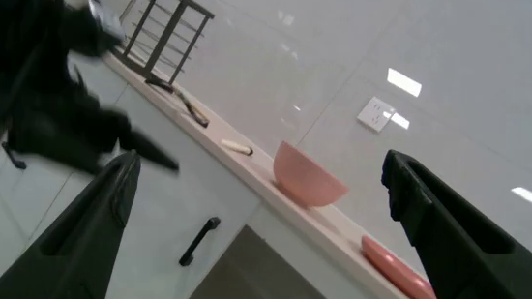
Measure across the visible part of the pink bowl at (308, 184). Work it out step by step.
Physical span ≈ 12.1 cm
Edges: (275, 159), (332, 202)
Apparent span = √((332 - 275)² + (202 - 159)²) = 71 px
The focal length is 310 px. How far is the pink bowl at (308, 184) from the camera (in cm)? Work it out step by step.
Distance from the camera = focal length × physical span / apparent span = 310 × 12.1 / 71 = 52.8 cm
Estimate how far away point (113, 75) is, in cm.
71.4
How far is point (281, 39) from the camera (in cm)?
118.7
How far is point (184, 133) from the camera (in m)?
0.59
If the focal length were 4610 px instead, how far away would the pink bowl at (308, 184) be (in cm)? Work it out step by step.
Distance from the camera = focal length × physical span / apparent span = 4610 × 12.1 / 71 = 785.6 cm
